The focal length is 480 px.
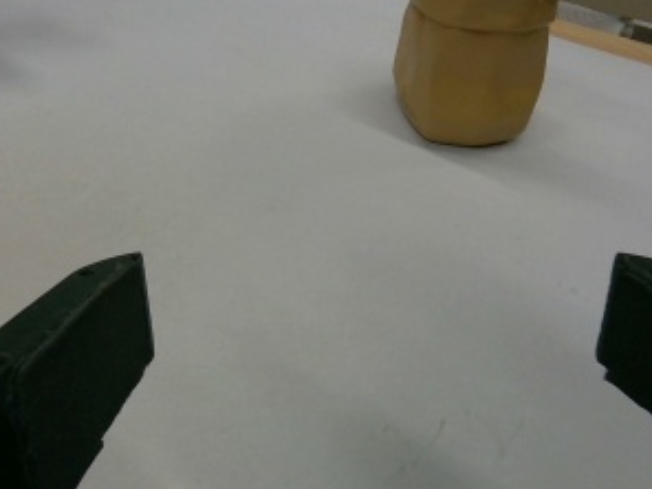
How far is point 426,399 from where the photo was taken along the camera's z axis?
150 millimetres

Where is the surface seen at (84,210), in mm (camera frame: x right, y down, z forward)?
(-104, -15, 207)

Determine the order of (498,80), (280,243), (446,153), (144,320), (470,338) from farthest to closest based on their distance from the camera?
(446,153) > (498,80) > (280,243) > (470,338) > (144,320)

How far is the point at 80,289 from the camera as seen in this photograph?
0.250ft

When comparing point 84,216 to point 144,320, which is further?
point 84,216

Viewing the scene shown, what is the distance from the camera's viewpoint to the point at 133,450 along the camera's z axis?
0.138 meters

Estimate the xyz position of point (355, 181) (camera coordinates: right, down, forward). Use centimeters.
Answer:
(1.4, -3.0, 22.5)

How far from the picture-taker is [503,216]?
0.211 metres

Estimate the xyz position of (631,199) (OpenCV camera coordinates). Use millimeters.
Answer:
(143, -21, 221)

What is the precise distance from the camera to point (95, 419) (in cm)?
7.4

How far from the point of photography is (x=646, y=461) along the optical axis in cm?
13.9

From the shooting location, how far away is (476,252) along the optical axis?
0.196 m

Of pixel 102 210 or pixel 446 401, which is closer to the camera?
pixel 446 401

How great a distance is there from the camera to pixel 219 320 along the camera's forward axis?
0.169 m

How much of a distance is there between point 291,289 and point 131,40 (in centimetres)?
24.7

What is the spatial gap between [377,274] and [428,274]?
20 mm

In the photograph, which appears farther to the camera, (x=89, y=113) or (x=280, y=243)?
(x=89, y=113)

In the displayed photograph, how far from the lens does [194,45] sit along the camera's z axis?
1.061ft

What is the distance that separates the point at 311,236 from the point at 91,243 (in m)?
0.089

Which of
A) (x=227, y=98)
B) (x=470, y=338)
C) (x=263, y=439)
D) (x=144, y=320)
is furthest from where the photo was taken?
(x=227, y=98)

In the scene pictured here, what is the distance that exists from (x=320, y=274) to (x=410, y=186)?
69mm

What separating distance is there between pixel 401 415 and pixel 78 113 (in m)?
0.231

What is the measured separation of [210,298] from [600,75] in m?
0.291
